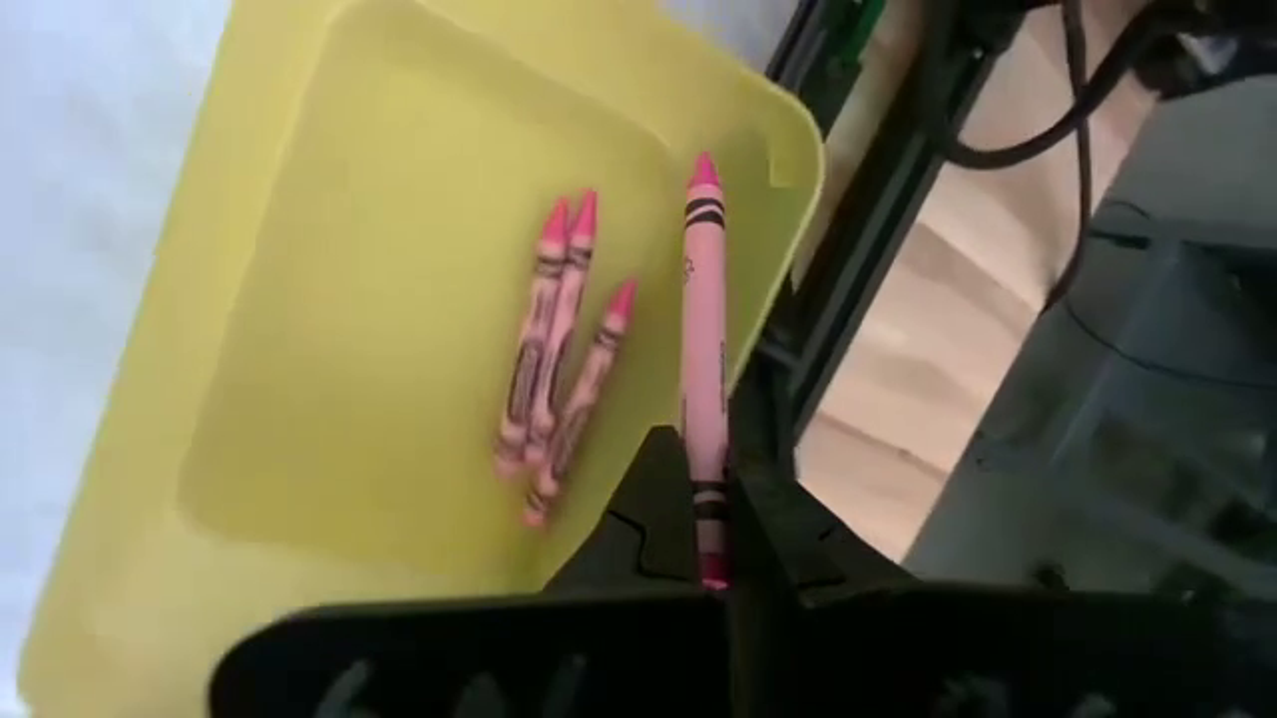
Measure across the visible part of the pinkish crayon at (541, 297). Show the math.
True size ≈ 9.1 cm
Opposite edges: (505, 476), (562, 198)
Apparent size = √((562 - 505)² + (476 - 198)²) = 284 px
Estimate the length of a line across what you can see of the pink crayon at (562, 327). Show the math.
True size ≈ 9.1 cm
Opposite edges: (532, 465), (592, 191)
Apparent size = √((592 - 532)² + (465 - 191)²) = 280 px
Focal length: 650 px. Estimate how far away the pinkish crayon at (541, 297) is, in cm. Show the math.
Distance from the camera = focal length · true size / apparent size = 650 · 9.1 / 284 = 20.8 cm
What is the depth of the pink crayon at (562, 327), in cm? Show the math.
Distance from the camera = focal length · true size / apparent size = 650 · 9.1 / 280 = 21.1 cm
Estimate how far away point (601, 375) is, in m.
0.21
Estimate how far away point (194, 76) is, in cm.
16.1
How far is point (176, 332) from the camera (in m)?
0.17
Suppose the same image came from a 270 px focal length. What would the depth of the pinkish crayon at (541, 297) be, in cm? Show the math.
Distance from the camera = focal length · true size / apparent size = 270 · 9.1 / 284 = 8.7 cm
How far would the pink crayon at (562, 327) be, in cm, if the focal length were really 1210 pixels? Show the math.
Distance from the camera = focal length · true size / apparent size = 1210 · 9.1 / 280 = 39.3 cm
